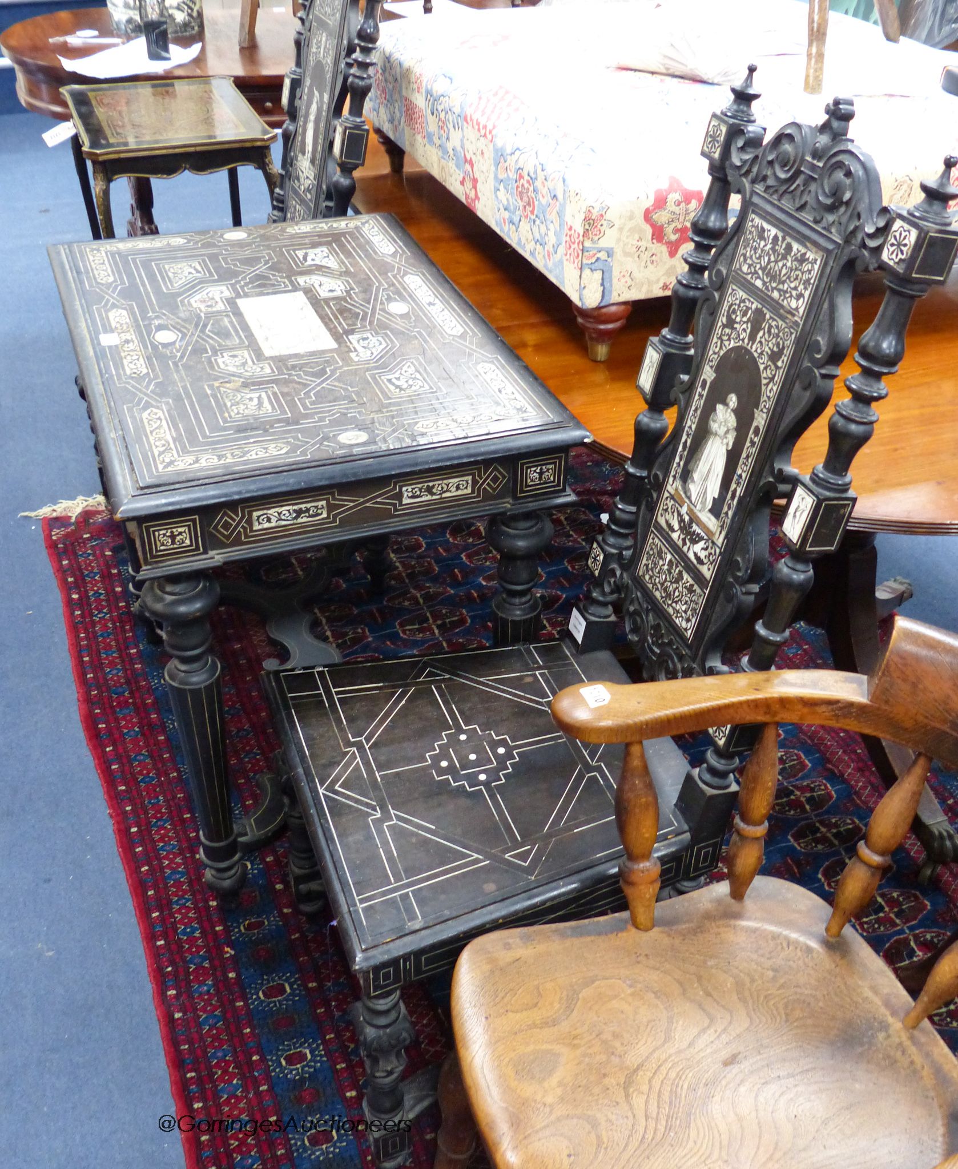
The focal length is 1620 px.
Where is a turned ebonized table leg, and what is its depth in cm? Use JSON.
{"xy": [199, 716], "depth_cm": 207.8}
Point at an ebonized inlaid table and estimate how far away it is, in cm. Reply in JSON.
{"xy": [298, 430], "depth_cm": 204.9}
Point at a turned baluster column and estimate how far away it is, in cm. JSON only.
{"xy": [667, 365], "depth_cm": 197.6}
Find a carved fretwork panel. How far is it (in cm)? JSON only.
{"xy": [751, 386], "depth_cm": 182.9}
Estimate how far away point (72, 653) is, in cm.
274.8
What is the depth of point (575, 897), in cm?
185.0
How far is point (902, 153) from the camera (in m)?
2.651
